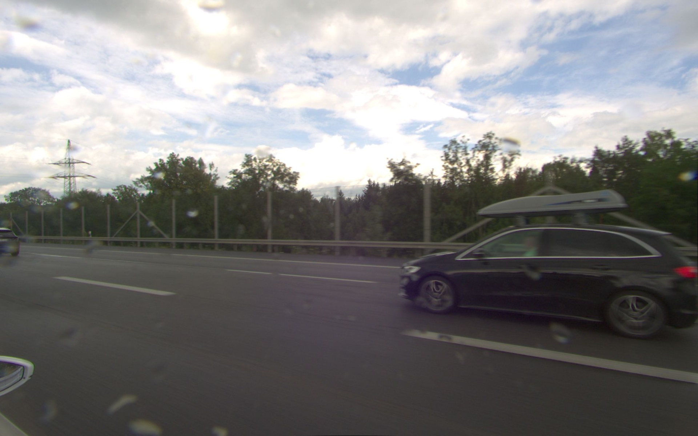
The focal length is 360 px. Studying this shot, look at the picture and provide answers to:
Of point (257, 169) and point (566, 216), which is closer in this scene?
point (566, 216)

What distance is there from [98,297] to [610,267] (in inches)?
381

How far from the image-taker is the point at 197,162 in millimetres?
70933

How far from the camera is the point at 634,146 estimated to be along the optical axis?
50508 millimetres

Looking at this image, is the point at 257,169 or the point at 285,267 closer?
the point at 285,267

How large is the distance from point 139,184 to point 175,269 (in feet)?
255

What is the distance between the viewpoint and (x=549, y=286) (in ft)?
17.3

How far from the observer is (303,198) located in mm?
59328

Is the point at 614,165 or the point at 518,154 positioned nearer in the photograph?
the point at 614,165

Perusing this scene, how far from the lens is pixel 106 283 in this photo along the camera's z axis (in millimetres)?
9824

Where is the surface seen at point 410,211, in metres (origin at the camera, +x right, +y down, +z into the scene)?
(7.42, -1.54, 43.04)

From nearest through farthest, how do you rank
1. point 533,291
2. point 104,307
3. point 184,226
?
point 533,291 → point 104,307 → point 184,226

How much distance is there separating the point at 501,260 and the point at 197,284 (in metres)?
7.69

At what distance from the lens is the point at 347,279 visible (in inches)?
407

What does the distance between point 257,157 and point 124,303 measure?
179 feet

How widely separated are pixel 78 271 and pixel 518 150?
55.6 m

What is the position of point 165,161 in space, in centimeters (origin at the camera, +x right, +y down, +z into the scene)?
(-3622, -1204, 7024)

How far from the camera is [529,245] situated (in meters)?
5.62

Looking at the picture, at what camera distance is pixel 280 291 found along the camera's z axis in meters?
8.49

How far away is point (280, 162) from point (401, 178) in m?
24.3

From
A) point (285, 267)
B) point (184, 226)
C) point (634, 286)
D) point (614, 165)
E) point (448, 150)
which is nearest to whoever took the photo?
point (634, 286)

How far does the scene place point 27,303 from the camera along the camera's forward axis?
7.10 metres

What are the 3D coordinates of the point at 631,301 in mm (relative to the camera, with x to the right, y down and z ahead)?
(3756, 978, 4757)
